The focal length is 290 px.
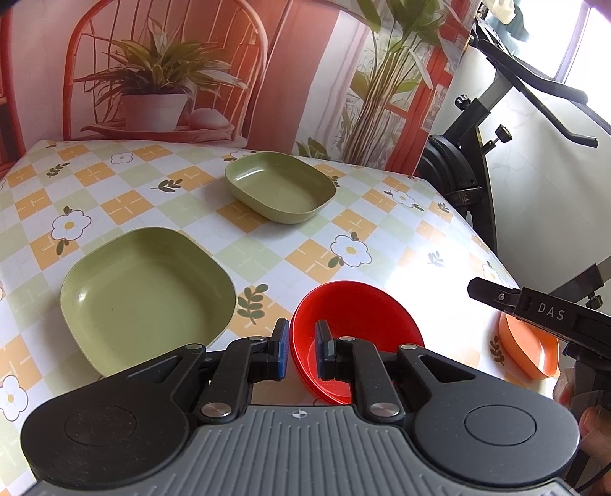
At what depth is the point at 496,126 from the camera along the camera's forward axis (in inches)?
32.03

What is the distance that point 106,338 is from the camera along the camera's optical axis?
7.68 inches

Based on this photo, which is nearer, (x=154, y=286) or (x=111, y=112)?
(x=154, y=286)

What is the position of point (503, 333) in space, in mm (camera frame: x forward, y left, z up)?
(318, -286, -107)

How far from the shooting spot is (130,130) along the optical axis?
47.2cm

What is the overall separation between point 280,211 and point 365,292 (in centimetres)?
16.0

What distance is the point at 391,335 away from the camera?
21.7 cm

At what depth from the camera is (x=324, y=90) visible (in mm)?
556

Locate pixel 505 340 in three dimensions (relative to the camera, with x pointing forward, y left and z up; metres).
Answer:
(0.313, -0.287, -0.116)

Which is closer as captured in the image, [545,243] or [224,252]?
[224,252]

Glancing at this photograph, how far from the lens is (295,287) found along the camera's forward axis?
0.997 ft

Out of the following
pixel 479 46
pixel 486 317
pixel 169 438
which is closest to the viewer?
pixel 169 438

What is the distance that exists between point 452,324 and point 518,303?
19.3 centimetres

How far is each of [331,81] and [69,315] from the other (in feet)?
2.061

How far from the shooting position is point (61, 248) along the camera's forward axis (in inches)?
9.33

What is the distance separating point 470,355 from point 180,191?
438mm

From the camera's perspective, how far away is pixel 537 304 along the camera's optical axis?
0.431 feet

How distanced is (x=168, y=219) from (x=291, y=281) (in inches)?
6.49

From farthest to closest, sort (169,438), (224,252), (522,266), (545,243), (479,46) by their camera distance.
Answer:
(522,266), (545,243), (479,46), (224,252), (169,438)

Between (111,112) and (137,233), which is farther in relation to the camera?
(111,112)

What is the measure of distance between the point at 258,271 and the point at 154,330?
127 mm

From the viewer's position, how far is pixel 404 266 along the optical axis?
0.380m

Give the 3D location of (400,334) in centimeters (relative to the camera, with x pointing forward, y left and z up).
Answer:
(21.2, -8.0, -6.0)
